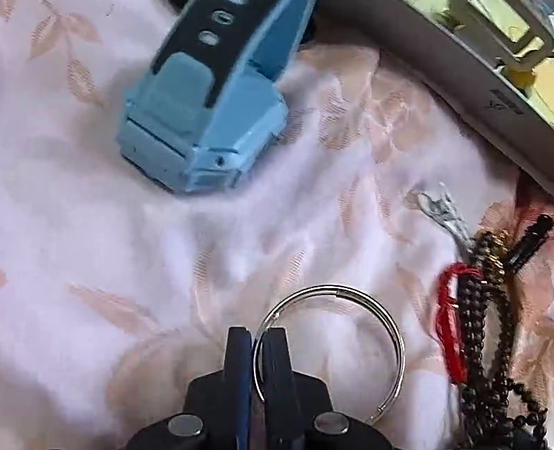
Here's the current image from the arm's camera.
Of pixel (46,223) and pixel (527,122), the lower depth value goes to pixel (46,223).
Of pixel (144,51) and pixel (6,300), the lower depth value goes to pixel (6,300).
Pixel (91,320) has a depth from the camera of 9.4 cm.
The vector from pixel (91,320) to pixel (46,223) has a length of 2.6 cm.
